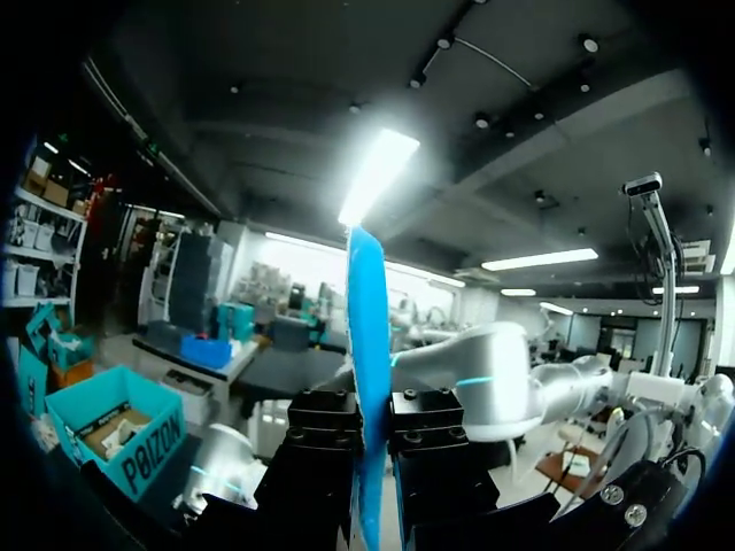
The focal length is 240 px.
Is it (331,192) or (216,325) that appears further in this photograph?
(331,192)

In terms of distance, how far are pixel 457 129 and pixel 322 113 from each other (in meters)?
1.61

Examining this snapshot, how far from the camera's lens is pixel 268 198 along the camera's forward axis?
18.408 feet

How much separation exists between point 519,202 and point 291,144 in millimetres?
3752

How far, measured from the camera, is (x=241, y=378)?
111.6 cm

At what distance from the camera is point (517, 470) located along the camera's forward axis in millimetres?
1491

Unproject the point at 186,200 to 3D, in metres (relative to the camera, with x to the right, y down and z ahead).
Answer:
(-4.920, -2.171, 4.502)

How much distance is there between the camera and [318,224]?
20.261ft

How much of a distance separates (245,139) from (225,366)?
3.61m

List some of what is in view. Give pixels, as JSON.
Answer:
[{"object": "insole", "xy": [370, 346]}]

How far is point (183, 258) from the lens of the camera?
4.567 ft

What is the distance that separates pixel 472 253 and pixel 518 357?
6493 millimetres

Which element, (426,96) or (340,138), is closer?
(426,96)

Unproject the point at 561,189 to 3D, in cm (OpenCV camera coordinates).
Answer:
(267.0, -138.6, 259.9)

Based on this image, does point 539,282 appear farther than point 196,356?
Yes

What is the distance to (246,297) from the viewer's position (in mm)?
6132

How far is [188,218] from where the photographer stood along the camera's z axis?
4.85 metres

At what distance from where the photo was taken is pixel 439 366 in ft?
1.25
